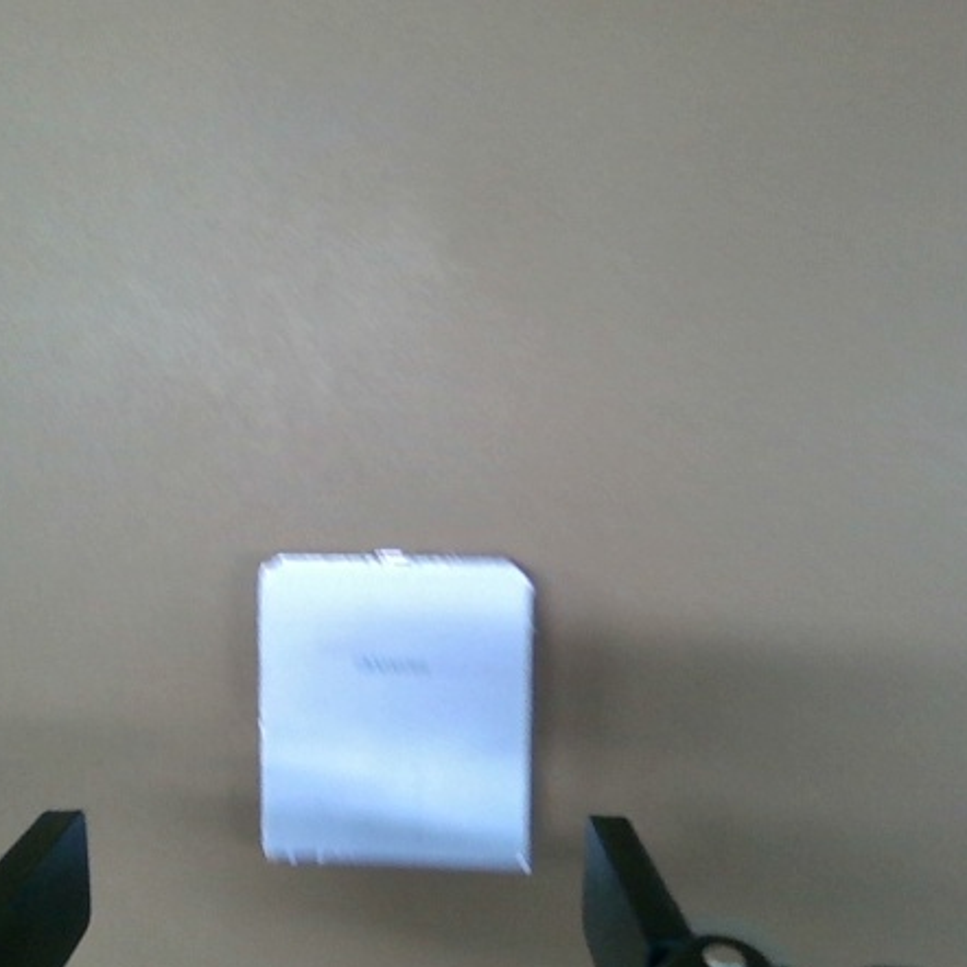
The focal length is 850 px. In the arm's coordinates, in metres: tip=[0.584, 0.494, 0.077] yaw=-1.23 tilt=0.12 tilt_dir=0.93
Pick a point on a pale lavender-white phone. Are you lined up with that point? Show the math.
Pale lavender-white phone: pixel (397, 712)
Going straight down, the gripper lands at: (375, 739)
Error right in the picture ≈ 0.006 m
Error up in the picture ≈ 0.007 m
Picture right, in the arm's axes = (cos(yaw), sin(yaw)) = (cos(-1.23), sin(-1.23)) = (0.334, -0.942)
Picture up, in the arm's axes = (-sin(yaw), cos(yaw)) = (0.942, 0.334)
Move = error right × picture right + error up × picture up = 0.006 × (0.334, -0.942) + 0.007 × (0.942, 0.334) = (0.009, -0.003) m
Target = tip + move = (0.584, 0.494) + (0.009, -0.003) = (0.593, 0.491) m
Distance to move = √(0.009² + (-0.003)²) = 0.009 m
Lined up (within 0.02 m)? 0.009 < 0.02, so yes
